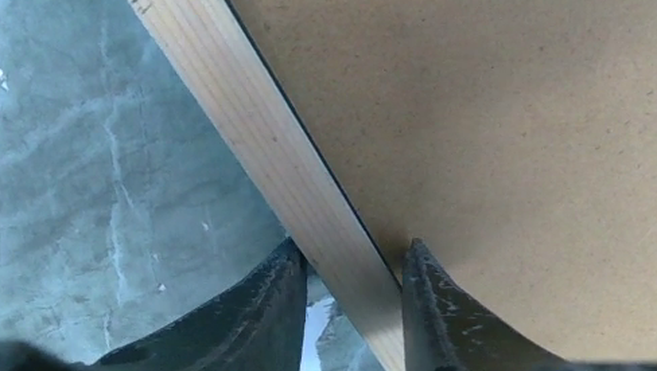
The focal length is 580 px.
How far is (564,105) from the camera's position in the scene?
15.0cm

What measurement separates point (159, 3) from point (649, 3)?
120mm

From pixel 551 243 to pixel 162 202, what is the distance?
111 millimetres

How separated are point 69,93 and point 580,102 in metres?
0.125

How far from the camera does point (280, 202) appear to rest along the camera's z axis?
0.445 ft

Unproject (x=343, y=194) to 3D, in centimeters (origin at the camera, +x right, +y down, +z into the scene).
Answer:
(0.4, 0.2, 14.3)

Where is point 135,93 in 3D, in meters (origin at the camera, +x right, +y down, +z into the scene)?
(-0.041, -0.020, 0.128)

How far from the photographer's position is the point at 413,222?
0.510ft

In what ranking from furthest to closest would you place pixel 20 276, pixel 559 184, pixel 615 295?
pixel 615 295 > pixel 559 184 > pixel 20 276

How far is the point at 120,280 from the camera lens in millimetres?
145

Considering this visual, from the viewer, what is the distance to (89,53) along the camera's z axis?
122 millimetres

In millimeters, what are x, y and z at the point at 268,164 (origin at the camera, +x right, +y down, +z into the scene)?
(-13, -5, 131)

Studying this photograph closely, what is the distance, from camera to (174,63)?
0.117m

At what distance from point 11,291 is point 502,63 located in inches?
5.05

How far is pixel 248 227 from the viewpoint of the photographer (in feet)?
0.485

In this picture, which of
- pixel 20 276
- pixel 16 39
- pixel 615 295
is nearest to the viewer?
pixel 16 39

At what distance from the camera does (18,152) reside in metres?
0.127

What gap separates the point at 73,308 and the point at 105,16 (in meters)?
0.070

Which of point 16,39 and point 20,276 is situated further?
point 20,276

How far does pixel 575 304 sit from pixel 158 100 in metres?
0.142

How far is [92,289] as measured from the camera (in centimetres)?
14.5

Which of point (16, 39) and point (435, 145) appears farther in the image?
point (435, 145)

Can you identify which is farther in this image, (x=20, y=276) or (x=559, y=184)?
(x=559, y=184)
